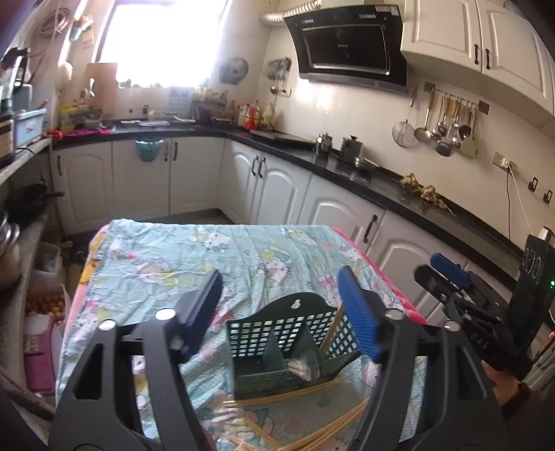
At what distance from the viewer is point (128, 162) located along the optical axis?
1.065 metres

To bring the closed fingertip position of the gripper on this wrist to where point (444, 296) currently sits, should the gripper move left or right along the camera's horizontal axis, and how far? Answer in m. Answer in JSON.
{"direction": "right", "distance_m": 0.140}

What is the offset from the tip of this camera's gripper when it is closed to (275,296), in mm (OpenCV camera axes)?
(-3, 125, 309)

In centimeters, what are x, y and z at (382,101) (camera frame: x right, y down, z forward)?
(68.7, -77.6, 111.1)

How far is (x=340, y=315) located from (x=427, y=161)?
3.869ft

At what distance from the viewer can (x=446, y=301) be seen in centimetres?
12.7

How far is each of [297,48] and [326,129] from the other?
733mm

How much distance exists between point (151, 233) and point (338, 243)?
57.4 centimetres

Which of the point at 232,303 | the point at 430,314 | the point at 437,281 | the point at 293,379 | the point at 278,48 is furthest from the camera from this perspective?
the point at 278,48

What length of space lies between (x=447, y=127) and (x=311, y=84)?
1.120 meters

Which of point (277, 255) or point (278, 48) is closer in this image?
point (277, 255)

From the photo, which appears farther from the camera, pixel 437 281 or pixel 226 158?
pixel 226 158

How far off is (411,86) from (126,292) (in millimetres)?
1620

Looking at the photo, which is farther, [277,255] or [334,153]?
[334,153]

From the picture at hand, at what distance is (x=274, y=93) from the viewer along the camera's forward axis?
1.766m

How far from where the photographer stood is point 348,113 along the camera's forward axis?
1.322 m

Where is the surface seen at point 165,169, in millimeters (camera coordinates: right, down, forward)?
(-754, -351, 1274)

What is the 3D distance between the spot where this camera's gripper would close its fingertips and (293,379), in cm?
21.2

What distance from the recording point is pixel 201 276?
1.444 ft

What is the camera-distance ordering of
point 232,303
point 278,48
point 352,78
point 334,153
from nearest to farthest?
1. point 232,303
2. point 352,78
3. point 334,153
4. point 278,48

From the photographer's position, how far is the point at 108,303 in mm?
295

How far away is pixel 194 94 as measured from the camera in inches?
61.92

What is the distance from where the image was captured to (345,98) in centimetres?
130.8

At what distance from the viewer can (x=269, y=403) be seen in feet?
0.759

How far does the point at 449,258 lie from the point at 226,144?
1522 mm

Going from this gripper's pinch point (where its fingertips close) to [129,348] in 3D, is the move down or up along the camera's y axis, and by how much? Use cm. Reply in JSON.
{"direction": "down", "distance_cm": 1.9}

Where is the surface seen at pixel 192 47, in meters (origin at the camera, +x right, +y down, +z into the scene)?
(-0.778, -1.598, 1.357)
